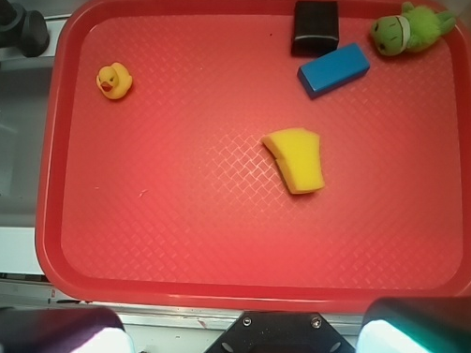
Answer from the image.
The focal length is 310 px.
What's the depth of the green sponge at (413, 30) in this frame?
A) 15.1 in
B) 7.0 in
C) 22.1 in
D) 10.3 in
D) 10.3 in
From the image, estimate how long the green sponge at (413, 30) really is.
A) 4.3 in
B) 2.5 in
B) 2.5 in
